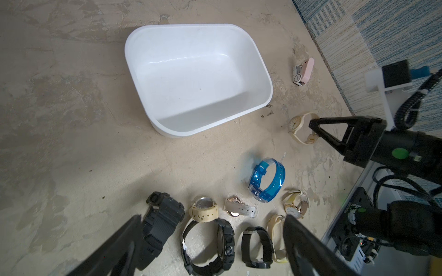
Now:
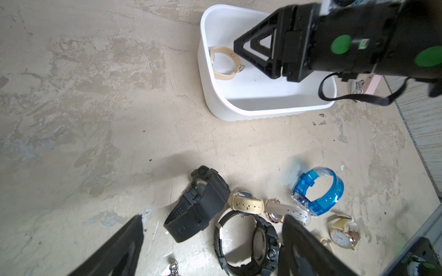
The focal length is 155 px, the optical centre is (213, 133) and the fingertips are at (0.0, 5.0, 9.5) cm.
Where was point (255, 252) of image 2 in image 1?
[219, 249]
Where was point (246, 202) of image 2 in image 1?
[200, 213]
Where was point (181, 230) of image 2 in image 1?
[141, 259]
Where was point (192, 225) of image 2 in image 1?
[146, 255]
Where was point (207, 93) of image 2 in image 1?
[150, 119]
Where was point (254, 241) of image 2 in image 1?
[218, 240]
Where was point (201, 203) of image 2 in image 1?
[151, 233]
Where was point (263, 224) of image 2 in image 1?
[220, 226]
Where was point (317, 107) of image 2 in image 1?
[260, 106]
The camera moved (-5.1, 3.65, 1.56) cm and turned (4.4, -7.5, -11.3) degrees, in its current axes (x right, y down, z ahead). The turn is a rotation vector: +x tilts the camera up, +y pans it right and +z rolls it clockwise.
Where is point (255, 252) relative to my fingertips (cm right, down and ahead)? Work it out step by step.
In image 1: (219, 249)
Lens distortion: small
Without the rotation = (219, 249) rotated by (-4.4, 7.5, 11.3) degrees = (215, 270)
Parallax in x = 215 - 255 = -40 px
Pixels from centre = 215 - 213 = 2 px
Depth = (focal length * move right - pixels from centre * move ahead) / parallax = (155 * (-5.1) - 2 * 1.56) / (-40) = (-790.5 - 3.12) / (-40) = -793.62 / (-40) = 19.8 cm
Right of the camera ≈ 5.4 cm
Down from the camera ≈ 14.3 cm
Offset = (right, down, depth) - fingertips = (5.4, 14.3, 19.8) - (0.0, 5.0, 9.5) = (5.4, 9.3, 10.3) cm
Would the fingertips close on that exact spot? no
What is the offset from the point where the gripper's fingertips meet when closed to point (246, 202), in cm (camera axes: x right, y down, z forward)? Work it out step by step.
In image 1: (200, 213)
Lens distortion: small
Without the rotation = (200, 213) rotated by (-4.4, 7.5, 11.3) degrees = (203, 226)
Parallax in x = 203 - 246 = -43 px
Pixels from centre = 203 - 213 = -10 px
Depth = (focal length * move right - pixels from centre * move ahead) / parallax = (155 * (-5.1) - (-10) * 1.56) / (-43) = (-790.5 - (-15.6)) / (-43) = -774.9 / (-43) = 18.0 cm
Right of the camera ≈ 3.8 cm
Down from the camera ≈ 7.5 cm
Offset = (right, down, depth) - fingertips = (3.8, 7.5, 18.0) - (0.0, 5.0, 9.5) = (3.8, 2.5, 8.5) cm
Would the fingertips close on that exact spot? no
